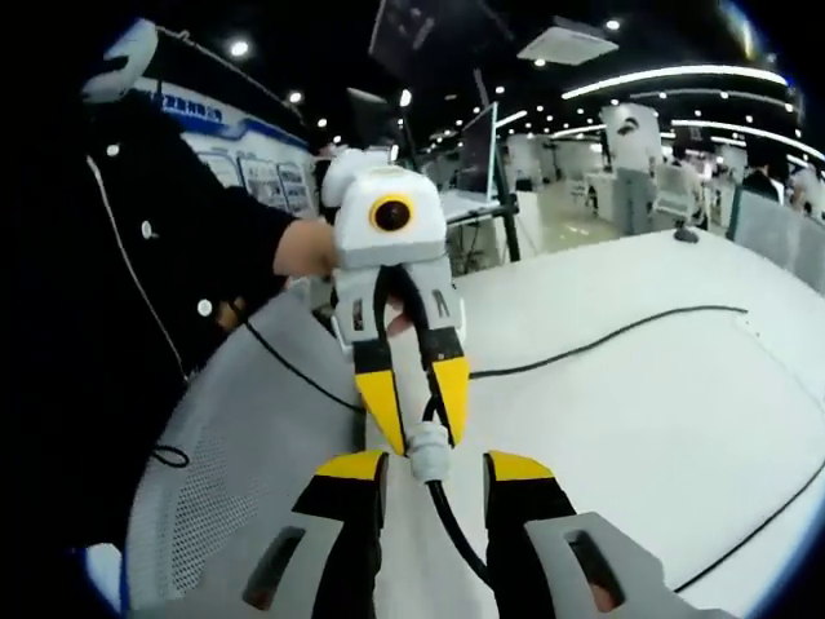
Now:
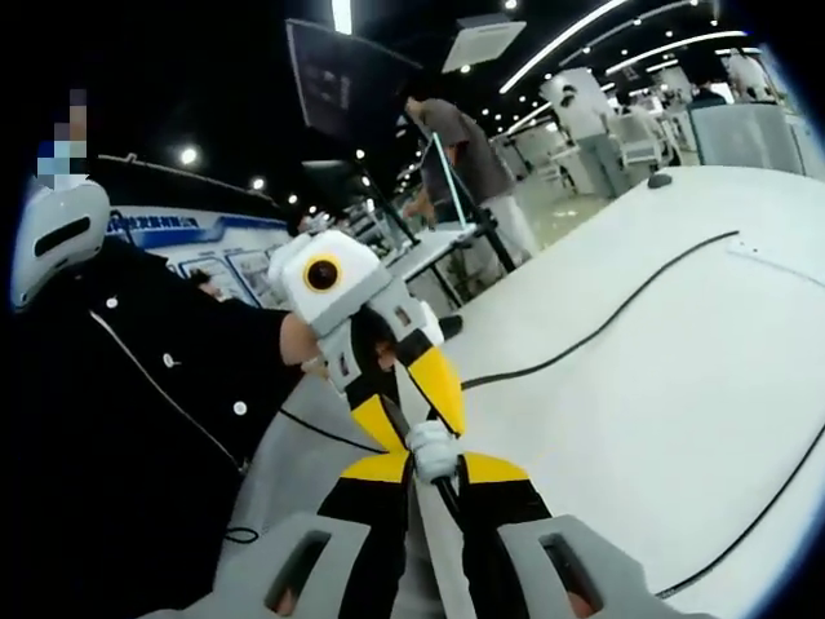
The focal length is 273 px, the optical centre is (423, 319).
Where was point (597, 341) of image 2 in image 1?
[587, 358]
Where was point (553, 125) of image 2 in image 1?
[598, 147]
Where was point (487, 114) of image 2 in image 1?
[540, 111]
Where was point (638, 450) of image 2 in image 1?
[602, 479]
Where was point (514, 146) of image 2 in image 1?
[553, 151]
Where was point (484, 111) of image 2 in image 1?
[539, 108]
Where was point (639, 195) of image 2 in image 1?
[662, 240]
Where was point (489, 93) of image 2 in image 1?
[551, 94]
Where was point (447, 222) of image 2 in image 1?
[470, 192]
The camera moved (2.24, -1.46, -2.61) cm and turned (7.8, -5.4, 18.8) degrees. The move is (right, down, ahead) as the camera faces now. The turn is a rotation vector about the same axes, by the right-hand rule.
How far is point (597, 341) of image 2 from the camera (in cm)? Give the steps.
Match in image 1: (587, 358)
Lens distortion: too large to triangulate
Depth ≈ 30.3 cm
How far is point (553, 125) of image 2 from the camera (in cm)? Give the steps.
Match in image 1: (598, 147)
Lens distortion: too large to triangulate
Depth ≈ 383.3 cm
